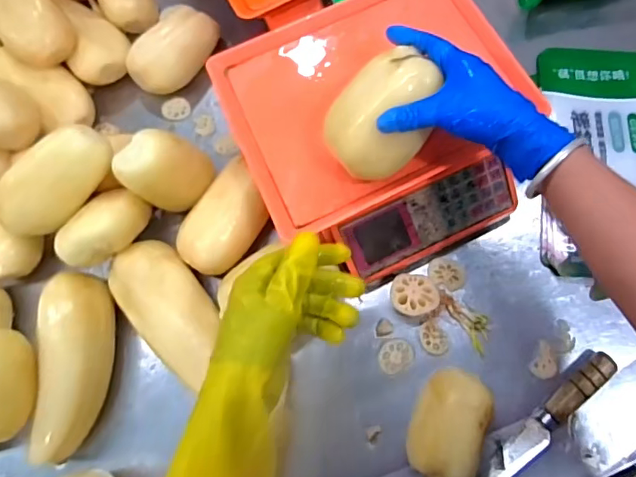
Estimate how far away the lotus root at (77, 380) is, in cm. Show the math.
Edges: (75, 271), (63, 462)
Actual size ≈ 19.7 cm
Size in pixels = √((75 - 63)² + (462 - 271)²) = 191 px
Focal length ≈ 490 px
Distance = focal length × actual size / size in pixels = 490 × 19.7 / 191 = 50.5 cm
